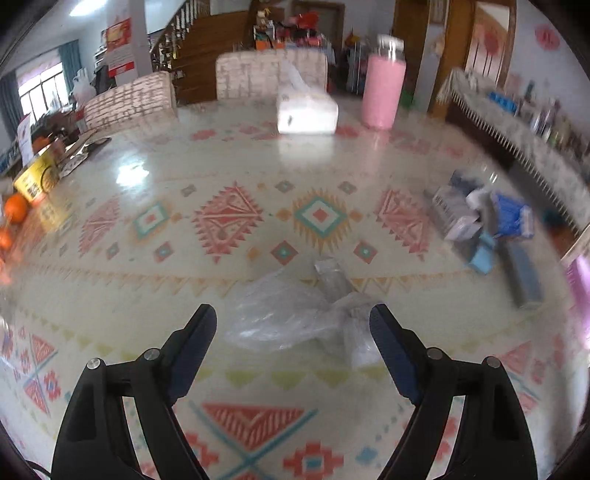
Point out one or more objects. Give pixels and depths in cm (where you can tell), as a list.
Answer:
- crumpled clear plastic bag [295, 318]
- patterned table [229, 373]: 13.0 cm
- yellow tub [35, 179]
- white tissue pack [306, 111]: 30.3 cm
- pink bottle [382, 92]: 31.1 cm

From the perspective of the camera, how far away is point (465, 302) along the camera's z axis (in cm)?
16.1

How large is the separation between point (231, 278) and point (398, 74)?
16.04 inches

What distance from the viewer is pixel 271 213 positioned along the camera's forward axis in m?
0.221

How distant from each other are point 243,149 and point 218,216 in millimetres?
140

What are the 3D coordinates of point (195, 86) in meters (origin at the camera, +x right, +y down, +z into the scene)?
(-1.391, -2.267, 2.420)

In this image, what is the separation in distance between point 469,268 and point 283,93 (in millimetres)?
364

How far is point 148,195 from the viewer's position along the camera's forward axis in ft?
0.788

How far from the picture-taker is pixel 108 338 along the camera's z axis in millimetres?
132

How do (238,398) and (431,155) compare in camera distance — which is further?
(431,155)

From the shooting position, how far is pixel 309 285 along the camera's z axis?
174 millimetres

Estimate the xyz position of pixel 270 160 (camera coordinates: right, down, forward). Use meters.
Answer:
(-0.030, -0.111, 0.282)

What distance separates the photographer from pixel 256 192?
24.1cm

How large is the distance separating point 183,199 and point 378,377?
255 millimetres

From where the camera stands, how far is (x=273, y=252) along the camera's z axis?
0.630 ft

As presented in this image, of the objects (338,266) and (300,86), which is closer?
(338,266)

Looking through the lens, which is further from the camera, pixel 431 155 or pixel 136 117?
pixel 136 117

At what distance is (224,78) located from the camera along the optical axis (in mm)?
648
